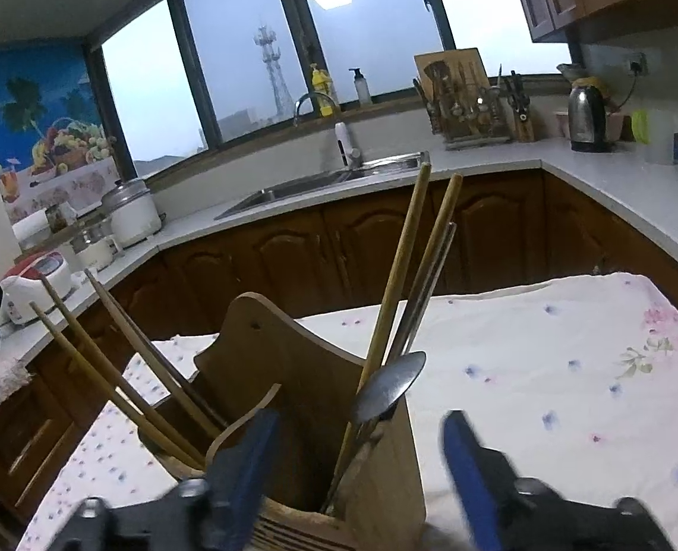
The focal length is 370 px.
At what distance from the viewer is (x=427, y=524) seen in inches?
8.22

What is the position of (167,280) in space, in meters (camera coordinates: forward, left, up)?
(1.411, 0.716, -0.004)

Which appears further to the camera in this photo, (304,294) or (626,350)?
(304,294)

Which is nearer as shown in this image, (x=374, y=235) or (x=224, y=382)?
(x=224, y=382)

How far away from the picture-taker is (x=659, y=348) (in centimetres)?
26.4

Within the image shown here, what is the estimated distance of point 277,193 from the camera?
1.558m

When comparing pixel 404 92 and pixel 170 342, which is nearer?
pixel 170 342

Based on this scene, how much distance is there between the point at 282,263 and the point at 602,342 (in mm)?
1118

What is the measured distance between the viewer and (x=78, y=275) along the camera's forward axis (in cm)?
124.6

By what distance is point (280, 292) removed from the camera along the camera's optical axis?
1.363 meters

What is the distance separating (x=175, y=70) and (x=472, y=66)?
5.259 feet

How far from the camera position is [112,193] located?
1.540 m

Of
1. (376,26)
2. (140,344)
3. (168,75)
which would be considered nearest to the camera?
(140,344)

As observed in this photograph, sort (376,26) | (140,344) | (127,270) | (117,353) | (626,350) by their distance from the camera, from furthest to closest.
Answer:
(376,26) → (127,270) → (117,353) → (626,350) → (140,344)

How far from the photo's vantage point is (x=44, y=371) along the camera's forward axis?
0.792 meters

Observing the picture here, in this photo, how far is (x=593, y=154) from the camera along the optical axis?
2.980 feet

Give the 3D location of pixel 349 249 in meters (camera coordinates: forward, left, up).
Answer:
(1.241, -0.036, 0.089)

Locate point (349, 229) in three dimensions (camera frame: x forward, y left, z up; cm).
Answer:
(121.2, -3.3, 15.2)

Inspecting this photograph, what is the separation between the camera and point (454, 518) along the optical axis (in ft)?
0.681

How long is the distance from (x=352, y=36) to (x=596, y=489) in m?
1.934

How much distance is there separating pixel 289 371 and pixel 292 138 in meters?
1.650

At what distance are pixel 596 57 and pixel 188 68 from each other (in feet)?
6.930

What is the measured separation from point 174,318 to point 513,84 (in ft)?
5.552
